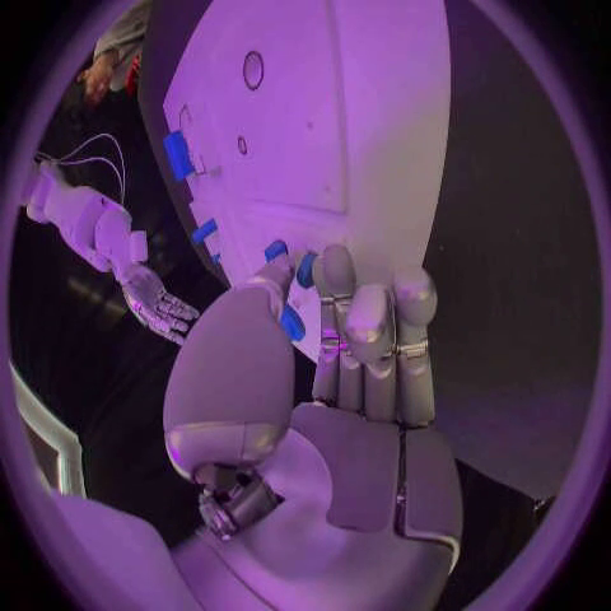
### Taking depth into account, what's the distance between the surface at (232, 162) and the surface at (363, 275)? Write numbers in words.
Fourteen centimetres

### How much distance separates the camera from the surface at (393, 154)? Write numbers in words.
Six centimetres

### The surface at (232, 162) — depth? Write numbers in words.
Thirteen centimetres

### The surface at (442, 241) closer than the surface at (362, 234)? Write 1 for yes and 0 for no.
1

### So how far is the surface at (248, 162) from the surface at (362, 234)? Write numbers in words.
Ten centimetres

